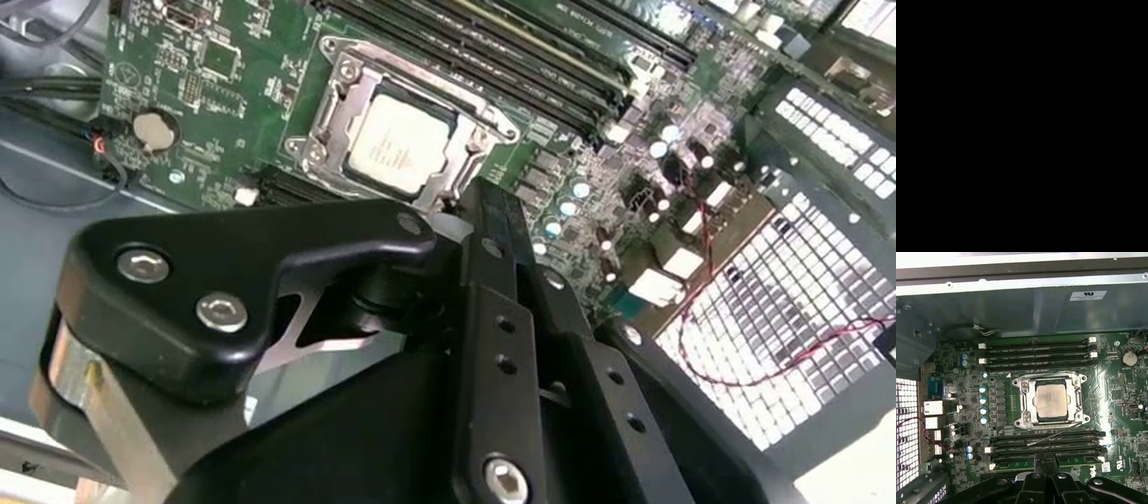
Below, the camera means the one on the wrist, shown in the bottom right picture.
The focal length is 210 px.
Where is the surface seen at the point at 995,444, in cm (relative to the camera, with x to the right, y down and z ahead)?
(-3.5, 8.8, 27.5)

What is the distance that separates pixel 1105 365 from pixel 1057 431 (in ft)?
0.37

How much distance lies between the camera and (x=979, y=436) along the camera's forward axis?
0.925 feet

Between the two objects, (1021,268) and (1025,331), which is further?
(1025,331)

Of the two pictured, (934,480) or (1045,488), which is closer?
(1045,488)

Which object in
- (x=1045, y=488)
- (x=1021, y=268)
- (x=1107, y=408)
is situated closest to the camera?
(x=1045, y=488)

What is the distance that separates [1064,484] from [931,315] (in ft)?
0.61

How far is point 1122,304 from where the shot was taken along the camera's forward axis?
20.1 centimetres

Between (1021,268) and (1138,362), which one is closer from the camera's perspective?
(1021,268)

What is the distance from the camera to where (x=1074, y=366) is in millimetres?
285

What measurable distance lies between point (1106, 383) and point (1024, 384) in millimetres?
114

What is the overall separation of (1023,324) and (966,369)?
4.00 inches

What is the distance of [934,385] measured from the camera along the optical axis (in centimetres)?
28.2

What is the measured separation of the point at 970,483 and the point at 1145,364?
0.29m

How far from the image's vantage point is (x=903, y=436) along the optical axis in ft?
0.72

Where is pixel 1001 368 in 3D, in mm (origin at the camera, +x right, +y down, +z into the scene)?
(-27, -13, 288)

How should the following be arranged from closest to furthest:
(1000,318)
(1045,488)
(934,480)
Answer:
(1045,488)
(1000,318)
(934,480)

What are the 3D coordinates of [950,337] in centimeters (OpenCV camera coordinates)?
(-9.2, -5.2, 27.4)

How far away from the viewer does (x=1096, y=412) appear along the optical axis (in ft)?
0.92

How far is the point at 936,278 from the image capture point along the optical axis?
14.6 centimetres

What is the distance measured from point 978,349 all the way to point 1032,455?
0.16 m

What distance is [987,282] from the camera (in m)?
0.14

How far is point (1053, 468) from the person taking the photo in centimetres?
12.5
